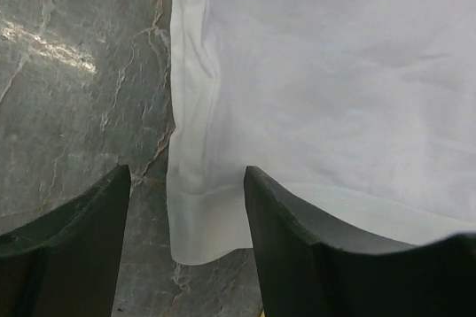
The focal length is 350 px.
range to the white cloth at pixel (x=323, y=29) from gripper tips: 9.0 centimetres.
